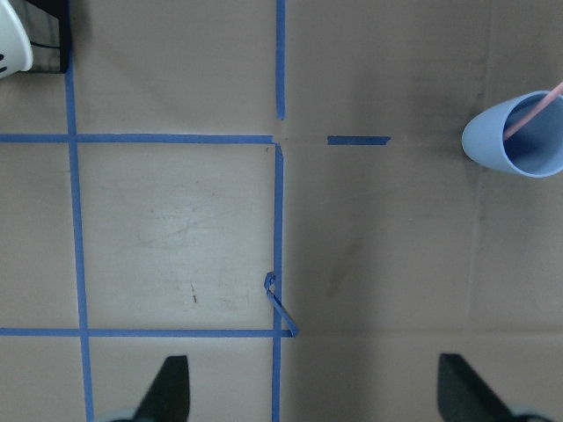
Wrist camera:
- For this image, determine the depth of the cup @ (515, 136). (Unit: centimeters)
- It's about 45.9 centimeters away.
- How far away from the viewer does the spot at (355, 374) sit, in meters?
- I'd say 0.520 meters.
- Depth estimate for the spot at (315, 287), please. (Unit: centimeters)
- Approximately 50.1 centimeters.
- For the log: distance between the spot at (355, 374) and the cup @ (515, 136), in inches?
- That's roughly 13.5 inches.
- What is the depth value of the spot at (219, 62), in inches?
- Close to 18.1 inches.
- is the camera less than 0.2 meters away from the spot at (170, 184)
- no
